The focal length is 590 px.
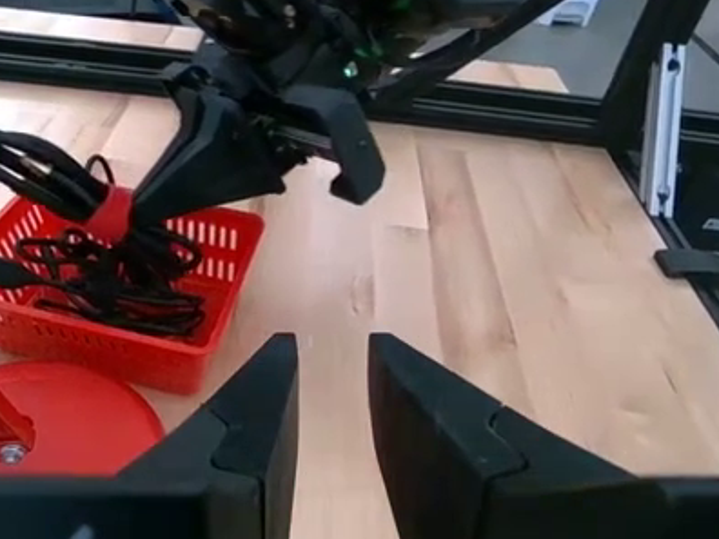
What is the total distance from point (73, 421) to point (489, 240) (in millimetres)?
321

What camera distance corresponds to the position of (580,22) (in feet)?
10.889

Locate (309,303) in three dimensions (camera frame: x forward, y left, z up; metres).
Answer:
(0.381, 0.033, -0.022)

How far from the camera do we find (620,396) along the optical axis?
370mm

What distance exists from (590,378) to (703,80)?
315.7cm

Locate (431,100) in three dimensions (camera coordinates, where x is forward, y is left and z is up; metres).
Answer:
(0.577, -0.067, 0.163)

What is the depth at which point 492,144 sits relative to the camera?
57.3 cm

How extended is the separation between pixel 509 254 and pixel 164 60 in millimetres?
384

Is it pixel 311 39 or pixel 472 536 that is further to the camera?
pixel 311 39

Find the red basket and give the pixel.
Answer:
(187,338)

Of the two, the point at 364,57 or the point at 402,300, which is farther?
the point at 402,300

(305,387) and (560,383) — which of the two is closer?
(305,387)

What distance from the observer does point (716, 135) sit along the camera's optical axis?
60.8cm

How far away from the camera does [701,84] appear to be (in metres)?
2.969

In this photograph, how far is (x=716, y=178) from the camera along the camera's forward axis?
0.615 m

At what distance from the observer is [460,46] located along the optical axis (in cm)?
52.5

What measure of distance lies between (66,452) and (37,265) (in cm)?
12.6

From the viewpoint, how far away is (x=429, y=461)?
7.7 centimetres
